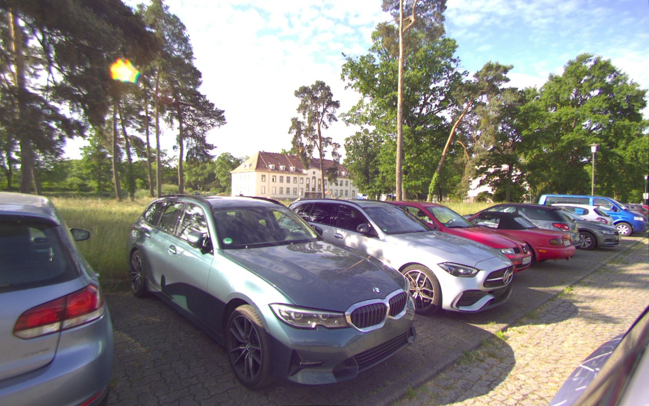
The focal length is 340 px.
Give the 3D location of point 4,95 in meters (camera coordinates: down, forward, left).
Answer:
(-2.56, 8.63, 8.12)

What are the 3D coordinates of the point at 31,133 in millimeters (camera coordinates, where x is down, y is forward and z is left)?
(-1086, 5815, 5006)

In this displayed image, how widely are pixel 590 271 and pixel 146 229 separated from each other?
896 cm

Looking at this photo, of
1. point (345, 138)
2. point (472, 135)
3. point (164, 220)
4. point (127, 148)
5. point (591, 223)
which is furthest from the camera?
point (345, 138)

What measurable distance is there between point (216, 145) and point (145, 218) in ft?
153

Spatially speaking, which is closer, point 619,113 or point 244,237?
point 244,237

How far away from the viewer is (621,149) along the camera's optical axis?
5433 centimetres

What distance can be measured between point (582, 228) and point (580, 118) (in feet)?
196

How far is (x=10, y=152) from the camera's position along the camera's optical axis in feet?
24.7

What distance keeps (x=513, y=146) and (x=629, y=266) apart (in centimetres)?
5573

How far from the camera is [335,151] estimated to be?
2407 inches

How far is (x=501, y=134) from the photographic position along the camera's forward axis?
53.6 m

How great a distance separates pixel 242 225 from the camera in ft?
15.9

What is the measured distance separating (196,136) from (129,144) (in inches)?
444

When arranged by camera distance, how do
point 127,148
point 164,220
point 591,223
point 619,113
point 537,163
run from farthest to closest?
point 619,113
point 537,163
point 127,148
point 591,223
point 164,220

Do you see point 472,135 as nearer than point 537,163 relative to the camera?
Yes

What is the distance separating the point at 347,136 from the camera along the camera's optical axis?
3091 inches

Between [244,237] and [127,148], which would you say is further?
[127,148]

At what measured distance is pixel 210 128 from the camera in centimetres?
4829

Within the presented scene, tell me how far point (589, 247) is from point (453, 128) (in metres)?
37.9

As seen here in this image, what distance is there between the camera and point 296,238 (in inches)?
160

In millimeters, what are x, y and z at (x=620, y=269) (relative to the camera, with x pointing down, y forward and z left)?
(1607, 8004, -7162)

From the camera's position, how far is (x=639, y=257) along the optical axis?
32.3 feet
